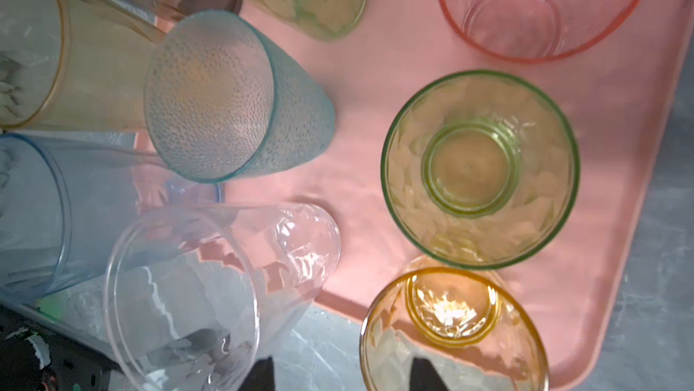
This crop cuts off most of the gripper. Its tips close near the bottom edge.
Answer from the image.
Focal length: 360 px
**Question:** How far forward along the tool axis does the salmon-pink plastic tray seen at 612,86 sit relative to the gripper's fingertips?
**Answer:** 0.152 m

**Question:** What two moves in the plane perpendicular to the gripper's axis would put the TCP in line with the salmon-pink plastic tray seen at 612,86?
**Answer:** right 0.165 m, up 0.037 m

